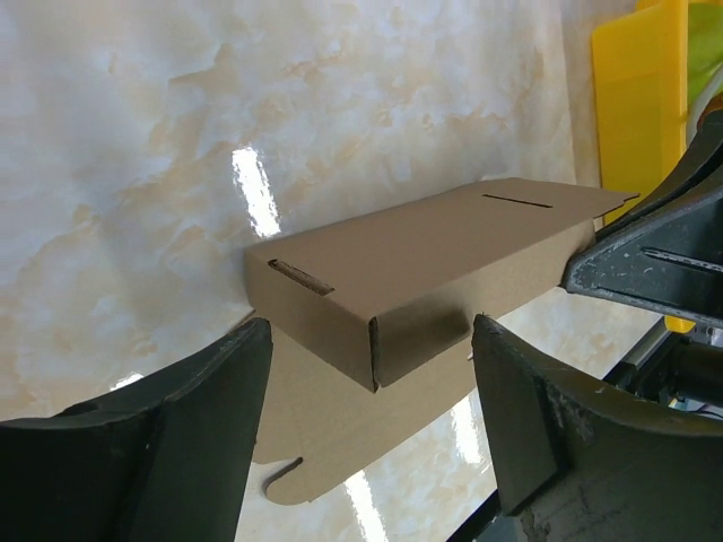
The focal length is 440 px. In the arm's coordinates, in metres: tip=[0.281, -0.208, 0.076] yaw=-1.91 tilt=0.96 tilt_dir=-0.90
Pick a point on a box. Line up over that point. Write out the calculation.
Box: at (380, 290)
Where the gripper would land: (370, 328)
Offset right in the image ~ -0.003 m
Offset up in the image ~ 0.015 m
Image right, in the arm's axes = (cos(yaw), sin(yaw)) = (cos(-1.91), sin(-1.91)) = (-0.333, -0.943)
Image up, in the arm's axes = (-sin(yaw), cos(yaw)) = (0.943, -0.333)
Move = offset right * image right + offset up * image up = -0.003 * (-0.333, -0.943) + 0.015 * (0.943, -0.333) = (0.015, -0.002) m
Goal = tip + move = (0.281, -0.208) + (0.015, -0.002) = (0.296, -0.210) m
Distance to move = sqrt(0.015**2 + (-0.002)**2) = 0.015 m
Already lined up (within 0.02 m)? 0.015 < 0.02, so yes
